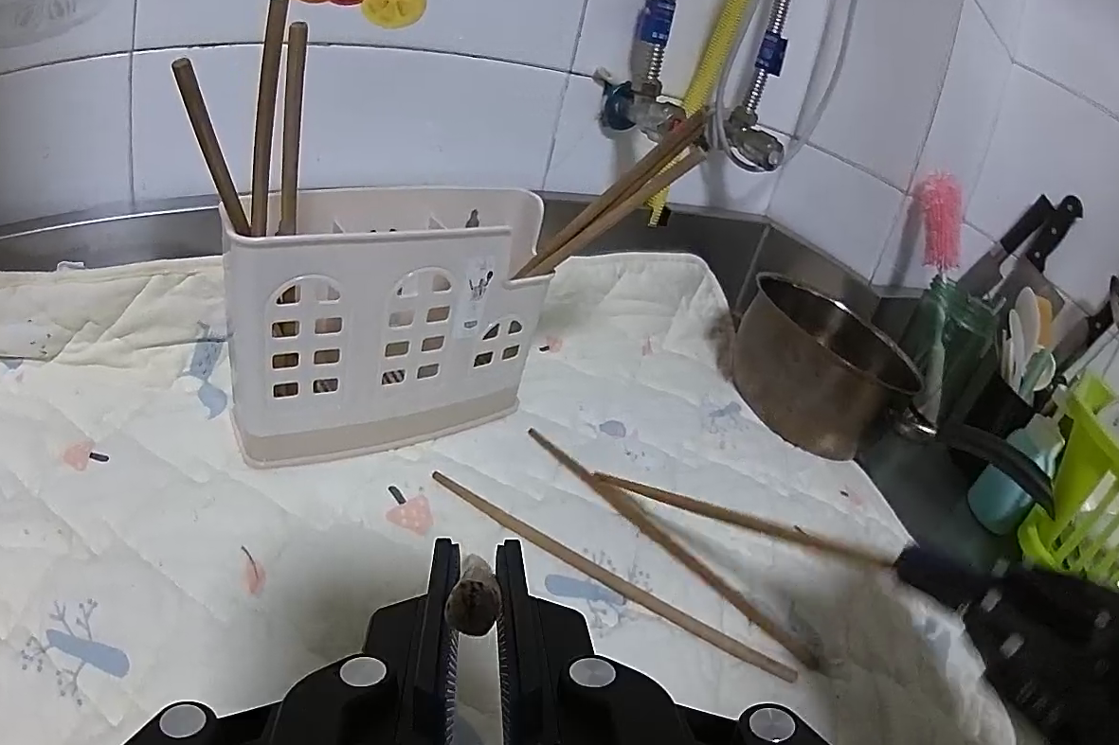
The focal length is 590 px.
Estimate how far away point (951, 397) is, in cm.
48.6
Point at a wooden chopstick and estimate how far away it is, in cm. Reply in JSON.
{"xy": [496, 514], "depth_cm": 32.6}
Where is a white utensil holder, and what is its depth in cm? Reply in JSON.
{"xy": [380, 326], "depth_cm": 30.1}
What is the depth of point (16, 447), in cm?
27.9
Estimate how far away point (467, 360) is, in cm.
35.1
